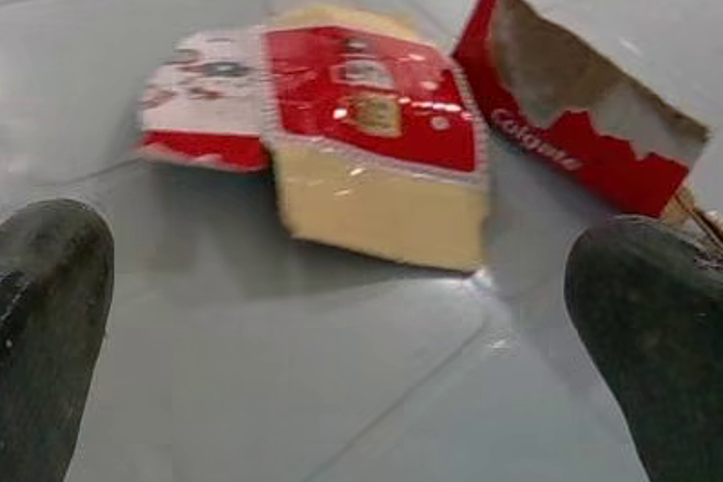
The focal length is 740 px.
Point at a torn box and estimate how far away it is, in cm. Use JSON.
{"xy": [580, 111], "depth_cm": 25.4}
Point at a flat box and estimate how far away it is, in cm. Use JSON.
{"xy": [354, 118], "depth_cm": 23.9}
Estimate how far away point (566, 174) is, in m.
0.268
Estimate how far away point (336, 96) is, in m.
0.246
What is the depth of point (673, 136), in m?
0.236
